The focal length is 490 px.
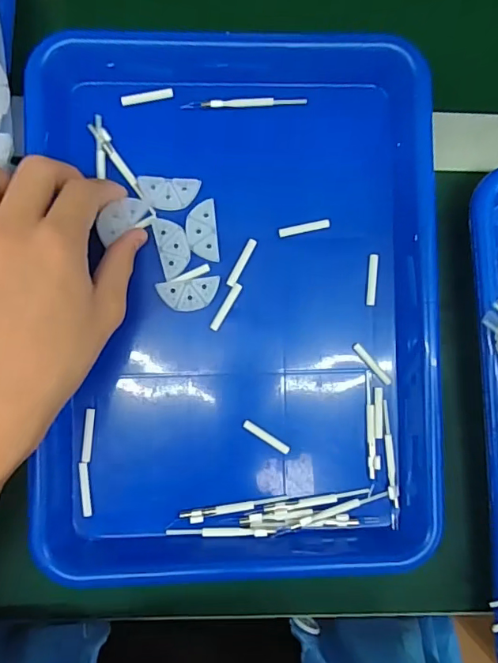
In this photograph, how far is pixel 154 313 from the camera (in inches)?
12.52

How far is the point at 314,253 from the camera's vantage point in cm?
32.7

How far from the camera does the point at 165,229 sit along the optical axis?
314 mm

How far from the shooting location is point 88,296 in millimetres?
258

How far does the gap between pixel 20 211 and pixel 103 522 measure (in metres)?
0.195

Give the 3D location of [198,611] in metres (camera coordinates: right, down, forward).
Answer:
(-0.035, 0.193, 0.338)

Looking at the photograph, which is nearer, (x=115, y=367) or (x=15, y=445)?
(x=15, y=445)

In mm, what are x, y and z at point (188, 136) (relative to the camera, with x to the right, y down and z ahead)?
(-39, -127, 318)

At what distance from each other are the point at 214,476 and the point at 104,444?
0.241 ft

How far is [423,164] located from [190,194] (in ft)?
0.485

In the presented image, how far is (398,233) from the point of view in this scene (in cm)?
32.3

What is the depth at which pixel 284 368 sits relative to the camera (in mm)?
326

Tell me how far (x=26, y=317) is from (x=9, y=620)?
0.694ft

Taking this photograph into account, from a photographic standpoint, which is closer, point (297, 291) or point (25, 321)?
point (25, 321)

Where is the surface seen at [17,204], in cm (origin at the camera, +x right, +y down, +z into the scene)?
(-11.7, -6.4, 24.8)

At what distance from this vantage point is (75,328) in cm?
24.9

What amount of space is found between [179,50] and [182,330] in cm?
18.3

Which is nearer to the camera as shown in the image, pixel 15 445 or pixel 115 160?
pixel 15 445

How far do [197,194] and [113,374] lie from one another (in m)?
0.129

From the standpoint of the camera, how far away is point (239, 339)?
32.2 cm

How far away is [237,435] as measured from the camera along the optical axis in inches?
12.59
